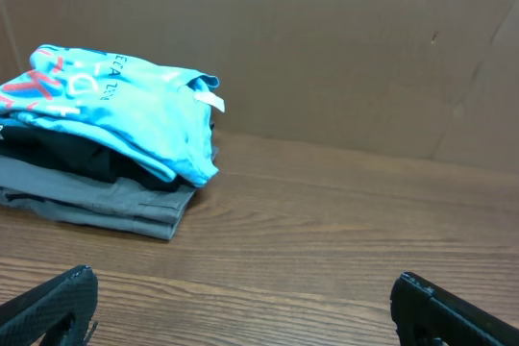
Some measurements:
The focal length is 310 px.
Would the hand remain short of the white tag at pixel (206, 96) following a 70 cm forward move along its axis? (yes/no)
=> no
if the hand moves 10 cm straight ahead, does it still fall short of the black garment at pixel (63, 152)
(yes/no)
=> yes
what sideways move puts the gripper in line with the black garment at pixel (63, 152)? [cm]
=> Lining my fingers up with the black garment at pixel (63, 152) takes a sideways move of 19.2 cm to the left.
the blue cloth at pixel (108, 97) less than 79 cm from the end effector fingertips
(yes/no)
=> yes
